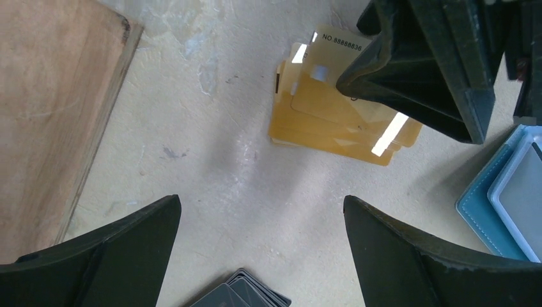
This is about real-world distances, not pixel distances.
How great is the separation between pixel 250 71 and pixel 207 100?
0.036 m

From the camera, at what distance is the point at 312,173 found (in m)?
0.202

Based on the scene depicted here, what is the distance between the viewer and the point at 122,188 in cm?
21.1

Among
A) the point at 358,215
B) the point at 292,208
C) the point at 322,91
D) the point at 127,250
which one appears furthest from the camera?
the point at 292,208

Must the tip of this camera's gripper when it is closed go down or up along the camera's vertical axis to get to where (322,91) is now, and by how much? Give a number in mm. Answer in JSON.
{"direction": "up", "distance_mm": 66}

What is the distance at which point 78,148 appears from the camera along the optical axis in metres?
0.192

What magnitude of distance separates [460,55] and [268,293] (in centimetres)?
21.5

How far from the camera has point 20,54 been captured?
0.176m

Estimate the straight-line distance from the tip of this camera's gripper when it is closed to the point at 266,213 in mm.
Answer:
67

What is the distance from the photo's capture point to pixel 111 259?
85 millimetres

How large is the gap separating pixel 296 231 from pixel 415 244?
13.9 cm

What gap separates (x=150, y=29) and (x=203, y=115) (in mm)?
65

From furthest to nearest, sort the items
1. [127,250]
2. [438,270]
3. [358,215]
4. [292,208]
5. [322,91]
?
[292,208] → [322,91] → [358,215] → [127,250] → [438,270]

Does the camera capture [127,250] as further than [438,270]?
Yes

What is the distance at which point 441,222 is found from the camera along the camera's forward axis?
20.8 centimetres

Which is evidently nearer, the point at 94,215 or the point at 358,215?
the point at 358,215

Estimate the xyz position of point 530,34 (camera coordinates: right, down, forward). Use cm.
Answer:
(7.5, -3.6, 8.0)

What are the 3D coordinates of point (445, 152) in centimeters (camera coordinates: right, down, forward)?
(12.2, -0.2, 19.4)

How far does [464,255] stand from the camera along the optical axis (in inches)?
2.80

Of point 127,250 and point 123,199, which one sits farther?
point 123,199

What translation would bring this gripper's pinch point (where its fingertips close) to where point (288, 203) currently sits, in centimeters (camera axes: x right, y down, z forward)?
(1.8, 1.2, 6.1)

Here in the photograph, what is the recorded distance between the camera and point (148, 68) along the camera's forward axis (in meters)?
0.187

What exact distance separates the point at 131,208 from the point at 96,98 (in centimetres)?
8.7

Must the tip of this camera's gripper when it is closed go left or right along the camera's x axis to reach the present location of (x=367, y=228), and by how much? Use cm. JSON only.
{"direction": "right", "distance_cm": 4.5}

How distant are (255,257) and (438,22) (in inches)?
7.92

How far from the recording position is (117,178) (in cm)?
20.9

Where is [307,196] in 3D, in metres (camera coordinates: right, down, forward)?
(0.024, 0.031, 0.207)
